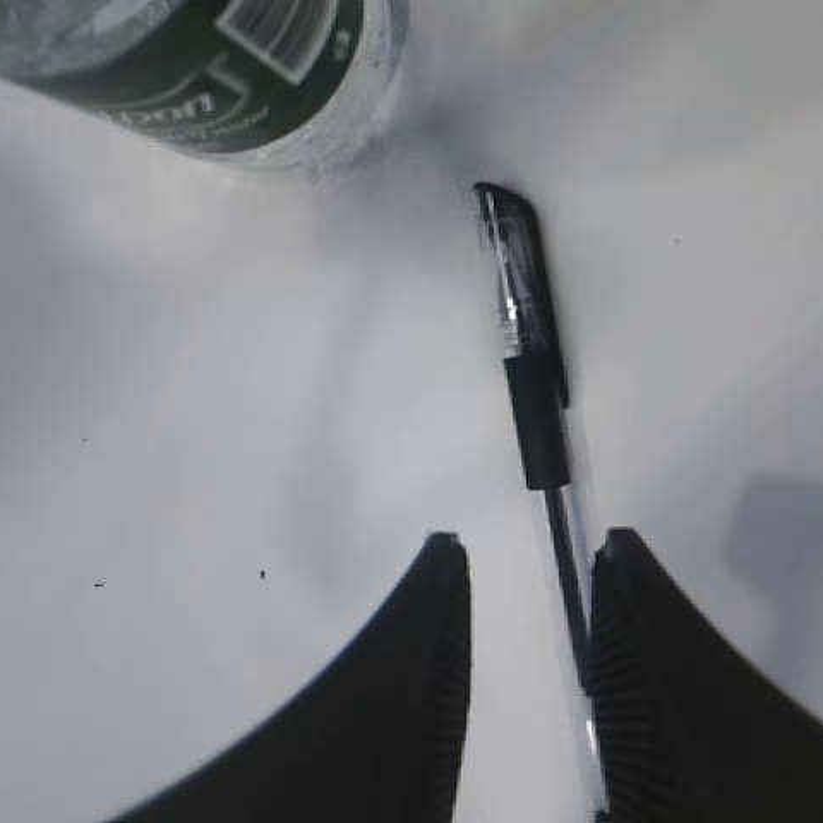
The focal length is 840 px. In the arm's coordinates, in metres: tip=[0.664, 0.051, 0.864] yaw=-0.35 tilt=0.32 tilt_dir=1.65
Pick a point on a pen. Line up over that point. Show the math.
Pen: pixel (528, 369)
Going straight down, the gripper lands at: (561, 455)
Offset right in the picture ≈ -0.008 m
Offset up in the picture ≈ 0.019 m
Picture right, in the arm's axes = (cos(yaw), sin(yaw)) = (cos(-0.35), sin(-0.35)) = (0.939, -0.343)
Picture up, in the arm's axes = (-sin(yaw), cos(yaw)) = (0.343, 0.939)
Move = offset right × picture right + offset up × picture up = -0.008 × (0.939, -0.343) + 0.019 × (0.343, 0.939) = (-0.001, 0.021) m
New position = tip + move = (0.664, 0.051) + (-0.001, 0.021) = (0.663, 0.072) m
Length of the move = √((-0.001)² + 0.021²) = 0.021 m
Lined up before the move (within 0.02 m)? 0.021 ≥ 0.02, so no
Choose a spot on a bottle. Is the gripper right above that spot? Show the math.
Bottle: pixel (206, 69)
Going straight down, the gripper lands at: (561, 455)
Offset right in the picture ≈ -0.052 m
Offset up in the picture ≈ 0.072 m
Picture right, in the arm's axes = (cos(yaw), sin(yaw)) = (cos(-0.35), sin(-0.35)) = (0.939, -0.343)
Picture up, in the arm's axes = (-sin(yaw), cos(yaw)) = (0.343, 0.939)
Move = offset right × picture right + offset up × picture up = -0.052 × (0.939, -0.343) + 0.072 × (0.343, 0.939) = (-0.024, 0.085) m
New position = tip + move = (0.664, 0.051) + (-0.024, 0.085) = (0.640, 0.136) m
Length of the move = √((-0.024)² + 0.085²) = 0.088 m
Lined up (within 0.02 m)? 0.088 ≥ 0.02, so no
